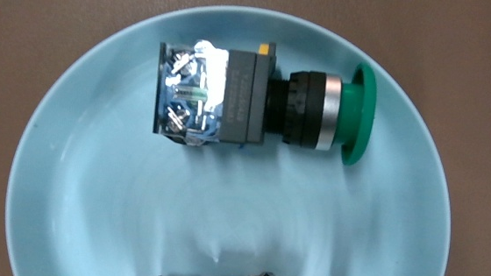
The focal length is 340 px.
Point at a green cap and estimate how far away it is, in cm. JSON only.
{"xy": [358, 99], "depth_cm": 12.4}
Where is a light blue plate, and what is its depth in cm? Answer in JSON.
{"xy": [117, 206], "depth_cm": 15.8}
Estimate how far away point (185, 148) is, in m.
0.154
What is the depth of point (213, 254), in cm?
16.3
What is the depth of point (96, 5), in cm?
14.6
